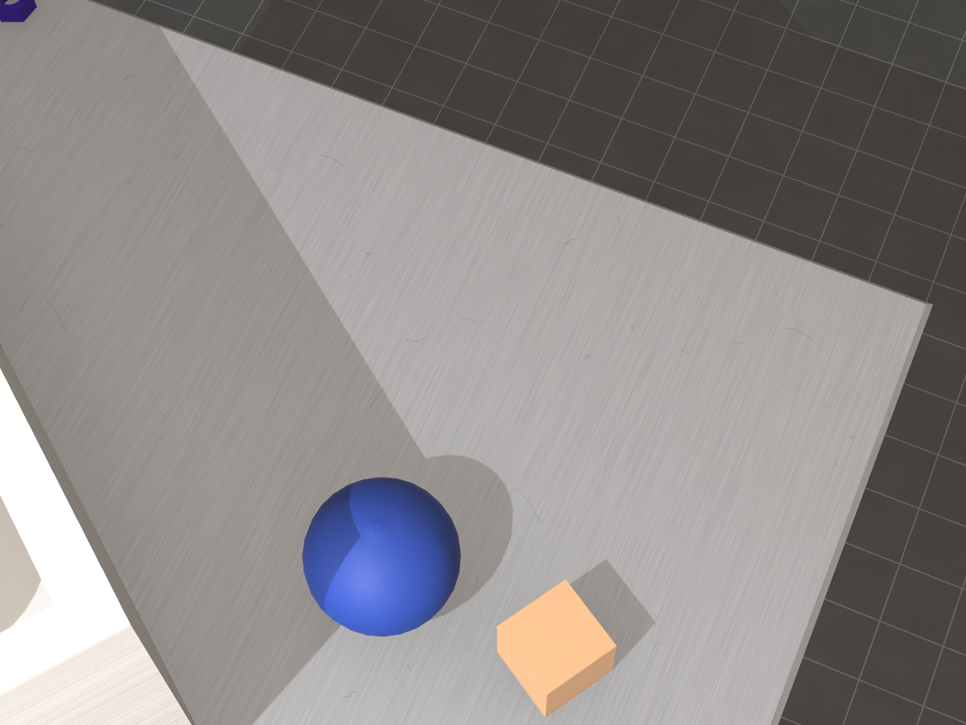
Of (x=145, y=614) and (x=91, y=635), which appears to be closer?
(x=91, y=635)

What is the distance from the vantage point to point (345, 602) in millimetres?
455

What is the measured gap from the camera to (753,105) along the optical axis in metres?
1.676

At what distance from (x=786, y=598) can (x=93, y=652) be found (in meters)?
0.208

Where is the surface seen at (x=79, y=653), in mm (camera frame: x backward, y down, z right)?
(-359, 60, -83)

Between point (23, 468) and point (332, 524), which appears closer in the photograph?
point (23, 468)

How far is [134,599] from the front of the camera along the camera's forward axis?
489 millimetres

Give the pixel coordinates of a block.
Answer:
[555, 648]

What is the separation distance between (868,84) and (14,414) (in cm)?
141.6

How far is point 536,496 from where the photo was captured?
502 mm

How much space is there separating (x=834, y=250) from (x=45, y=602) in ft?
3.986

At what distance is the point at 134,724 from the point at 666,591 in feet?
0.514

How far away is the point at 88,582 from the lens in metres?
0.365

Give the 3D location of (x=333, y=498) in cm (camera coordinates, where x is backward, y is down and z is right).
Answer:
(-46.6, 3.6, -4.0)

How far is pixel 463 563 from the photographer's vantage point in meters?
0.493

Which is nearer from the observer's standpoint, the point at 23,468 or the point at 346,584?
the point at 23,468

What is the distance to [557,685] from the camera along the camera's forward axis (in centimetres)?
45.4

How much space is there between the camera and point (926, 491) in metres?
1.495
